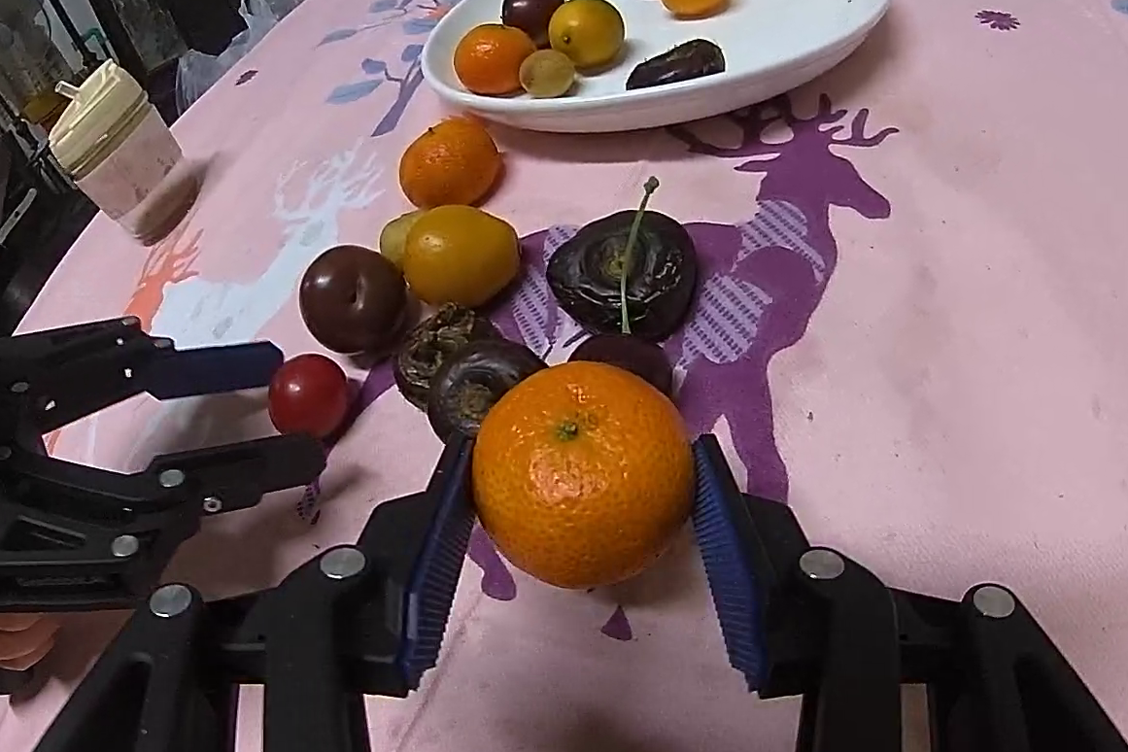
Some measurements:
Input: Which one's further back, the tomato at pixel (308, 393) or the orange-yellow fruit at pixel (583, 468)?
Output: The tomato, by depth.
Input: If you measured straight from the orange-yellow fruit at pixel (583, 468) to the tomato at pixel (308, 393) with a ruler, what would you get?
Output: 12.5cm or so.
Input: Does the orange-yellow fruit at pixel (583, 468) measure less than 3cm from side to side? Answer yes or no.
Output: No.
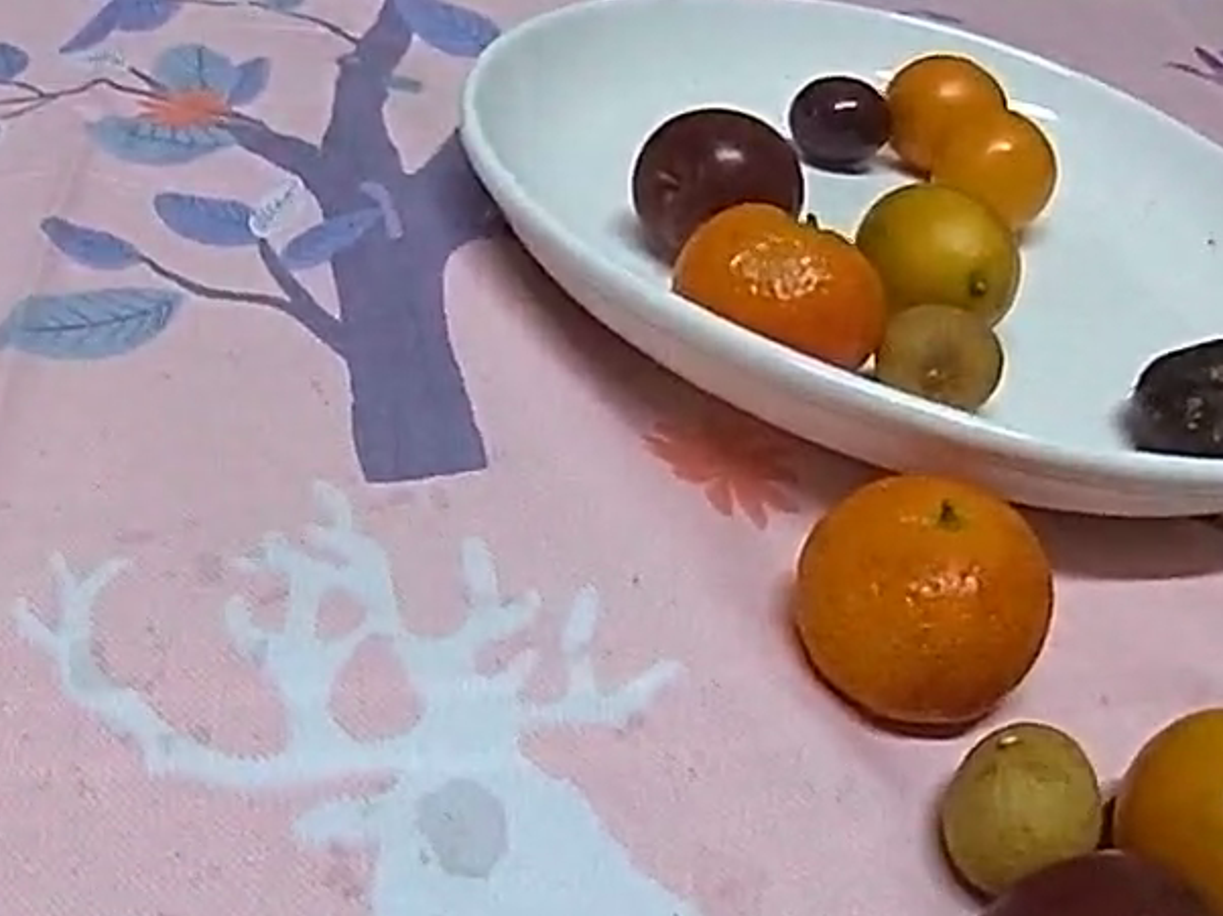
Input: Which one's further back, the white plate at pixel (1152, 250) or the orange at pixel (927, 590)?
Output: The white plate, by depth.
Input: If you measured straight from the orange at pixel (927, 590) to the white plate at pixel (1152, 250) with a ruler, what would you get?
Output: 22.4cm or so.
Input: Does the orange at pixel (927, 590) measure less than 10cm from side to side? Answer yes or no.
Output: Yes.
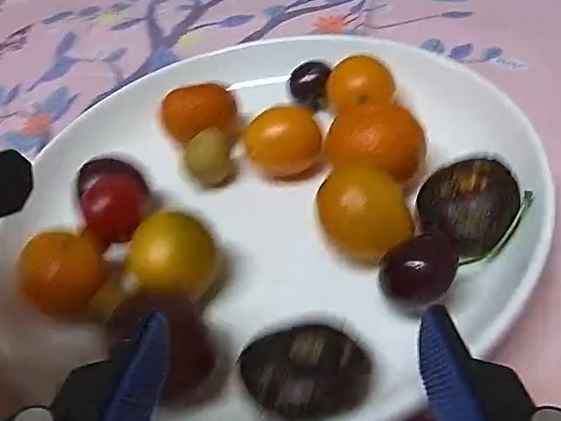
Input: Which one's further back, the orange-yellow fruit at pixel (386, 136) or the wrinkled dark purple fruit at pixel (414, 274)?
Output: The orange-yellow fruit, by depth.
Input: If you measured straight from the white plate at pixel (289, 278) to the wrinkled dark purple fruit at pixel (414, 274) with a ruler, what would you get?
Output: 6.1cm or so.
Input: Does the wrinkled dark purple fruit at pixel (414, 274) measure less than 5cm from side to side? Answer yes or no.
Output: Yes.
